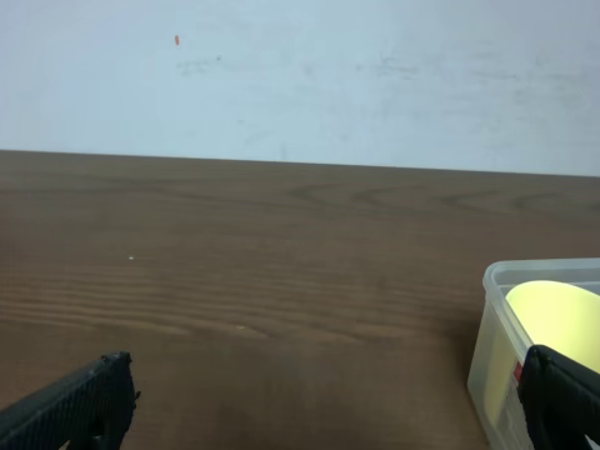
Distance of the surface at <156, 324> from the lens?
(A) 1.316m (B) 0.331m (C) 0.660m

(B)

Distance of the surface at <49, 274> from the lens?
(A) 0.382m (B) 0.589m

(A)

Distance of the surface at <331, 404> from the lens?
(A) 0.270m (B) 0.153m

(A)

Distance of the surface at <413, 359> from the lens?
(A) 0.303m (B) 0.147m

(A)

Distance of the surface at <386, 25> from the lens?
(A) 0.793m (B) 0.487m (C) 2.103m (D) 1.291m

(B)

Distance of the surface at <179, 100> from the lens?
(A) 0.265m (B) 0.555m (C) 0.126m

(B)

